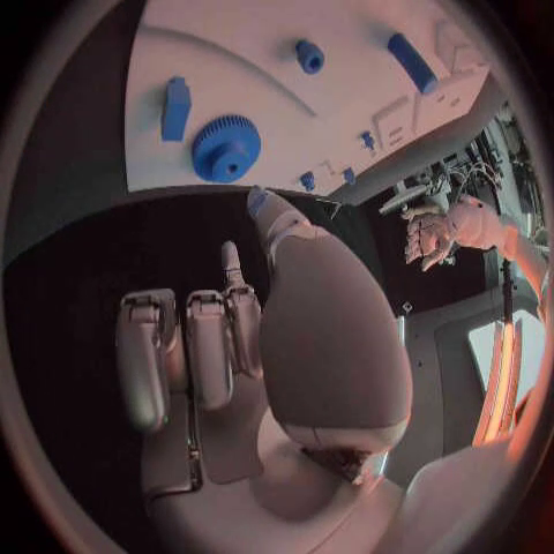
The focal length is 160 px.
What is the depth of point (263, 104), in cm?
9.2
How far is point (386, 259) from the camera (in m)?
2.043
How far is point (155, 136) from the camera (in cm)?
7.4
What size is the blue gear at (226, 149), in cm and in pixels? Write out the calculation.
True size ≈ 4.9 cm
Endpoints: (226, 115), (226, 182)
Size in pixels = 182 - 115 = 67 px
